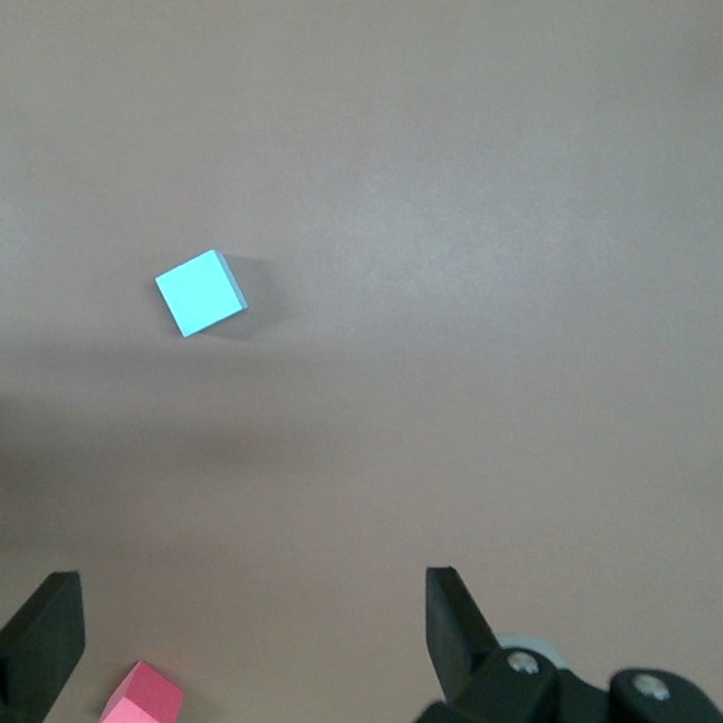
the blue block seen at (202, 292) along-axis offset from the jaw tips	0.37 m
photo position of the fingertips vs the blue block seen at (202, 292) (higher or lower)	lower
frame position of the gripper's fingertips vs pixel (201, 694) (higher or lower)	higher
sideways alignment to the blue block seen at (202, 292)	0.07 m to the left
